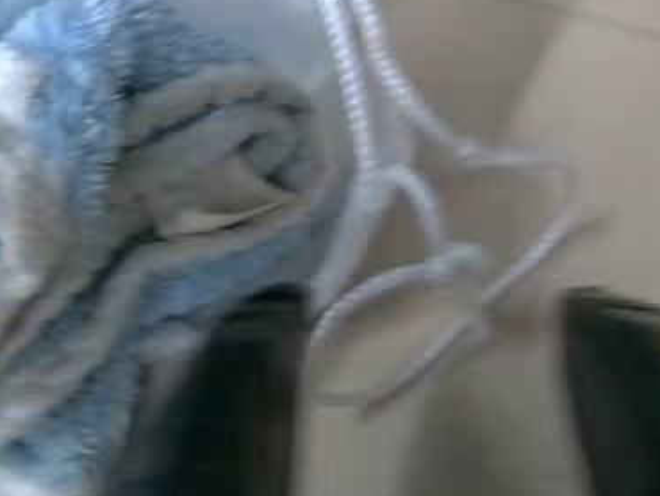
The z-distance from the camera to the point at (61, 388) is 11 cm.
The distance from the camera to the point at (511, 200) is 15 cm.
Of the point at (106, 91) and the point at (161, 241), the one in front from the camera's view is the point at (106, 91).
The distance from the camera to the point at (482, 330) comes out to 13 cm.
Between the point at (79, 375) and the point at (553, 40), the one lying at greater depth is the point at (553, 40).
